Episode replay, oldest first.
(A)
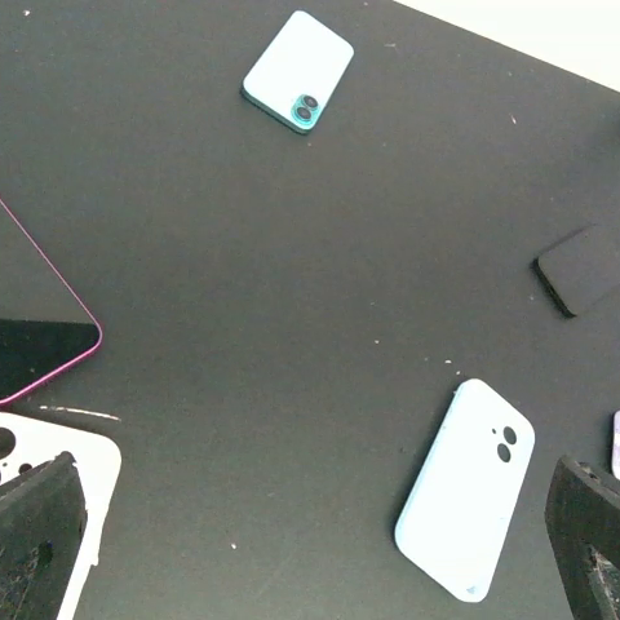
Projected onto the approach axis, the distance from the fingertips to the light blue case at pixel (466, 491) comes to 0.207 meters.
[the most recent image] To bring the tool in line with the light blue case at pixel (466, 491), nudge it right.
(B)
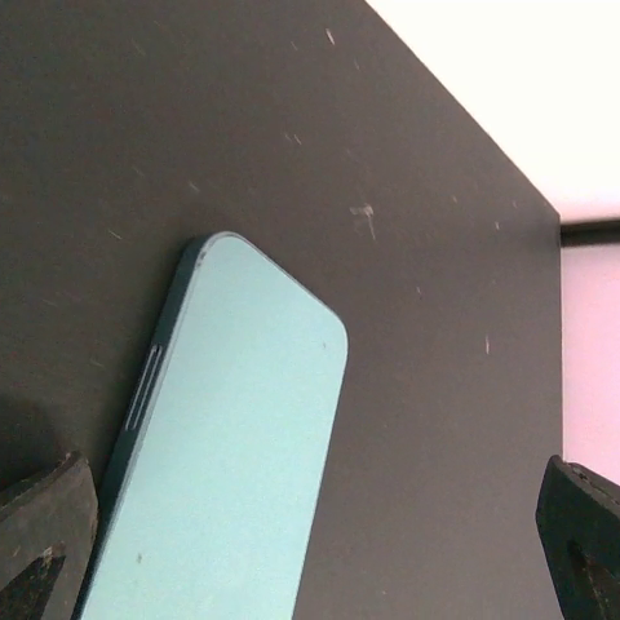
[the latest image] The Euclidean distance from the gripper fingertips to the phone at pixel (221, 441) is 0.033 meters.
